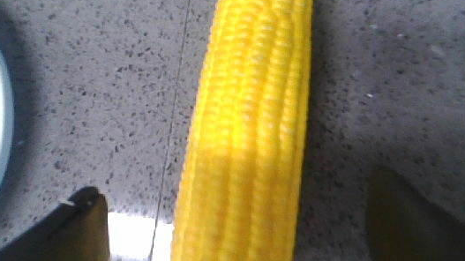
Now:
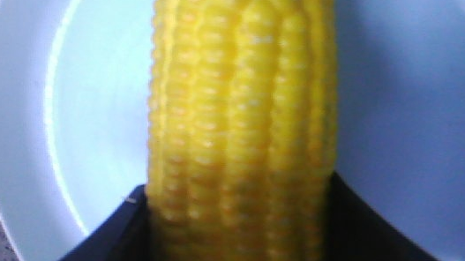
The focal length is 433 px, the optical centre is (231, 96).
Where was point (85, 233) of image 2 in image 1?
out of view
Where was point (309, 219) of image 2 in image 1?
on the gripper
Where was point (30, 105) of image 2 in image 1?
out of view
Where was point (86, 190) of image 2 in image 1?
out of view
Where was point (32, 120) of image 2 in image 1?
out of view
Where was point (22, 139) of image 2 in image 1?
out of view
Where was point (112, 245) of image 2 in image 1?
on the gripper
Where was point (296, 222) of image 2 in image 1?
on the gripper
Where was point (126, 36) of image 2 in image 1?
out of view
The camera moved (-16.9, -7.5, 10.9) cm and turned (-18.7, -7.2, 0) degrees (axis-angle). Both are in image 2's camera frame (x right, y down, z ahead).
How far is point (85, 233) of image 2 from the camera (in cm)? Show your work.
In image 1: out of view, so can't triangulate
Estimated depth ~ 16.6 cm
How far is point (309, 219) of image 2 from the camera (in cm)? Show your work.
In image 1: it moves with the camera, so can't triangulate
Estimated depth ~ 9.3 cm
